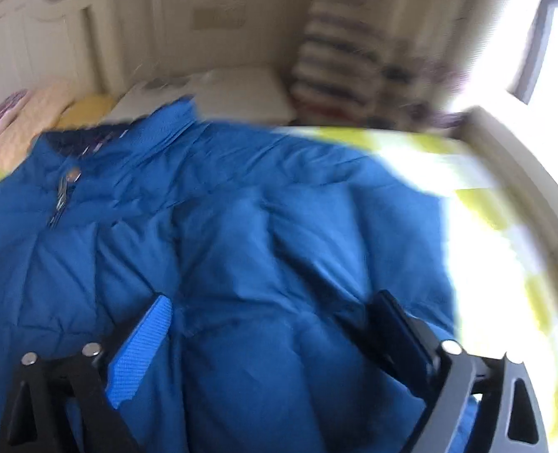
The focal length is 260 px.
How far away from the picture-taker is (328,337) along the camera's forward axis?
93 mm

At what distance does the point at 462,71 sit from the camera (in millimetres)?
198

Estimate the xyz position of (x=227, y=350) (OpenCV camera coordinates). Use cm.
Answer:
(-1.9, 4.7, 8.9)

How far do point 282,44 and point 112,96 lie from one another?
0.611 metres

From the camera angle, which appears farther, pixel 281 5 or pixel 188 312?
pixel 281 5

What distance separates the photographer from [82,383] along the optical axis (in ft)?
0.150

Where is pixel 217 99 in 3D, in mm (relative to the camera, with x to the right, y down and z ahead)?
(-156, -327, 596)

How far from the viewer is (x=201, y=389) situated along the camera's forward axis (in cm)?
8.1

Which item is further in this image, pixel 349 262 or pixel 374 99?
pixel 374 99

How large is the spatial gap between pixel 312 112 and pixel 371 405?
2.128 feet

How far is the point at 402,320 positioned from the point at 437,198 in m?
0.122

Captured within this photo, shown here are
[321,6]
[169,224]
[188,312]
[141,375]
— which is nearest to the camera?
[141,375]

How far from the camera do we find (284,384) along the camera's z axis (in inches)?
3.19

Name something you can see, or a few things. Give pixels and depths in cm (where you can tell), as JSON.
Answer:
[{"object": "jacket", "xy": [232, 234], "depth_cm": 11.5}, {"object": "bright window", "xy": [557, 54]}]

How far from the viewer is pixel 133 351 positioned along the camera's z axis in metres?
0.069

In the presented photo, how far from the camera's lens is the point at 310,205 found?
0.426ft

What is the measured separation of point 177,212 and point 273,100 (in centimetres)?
56.5

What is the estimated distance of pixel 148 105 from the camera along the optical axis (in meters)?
0.588
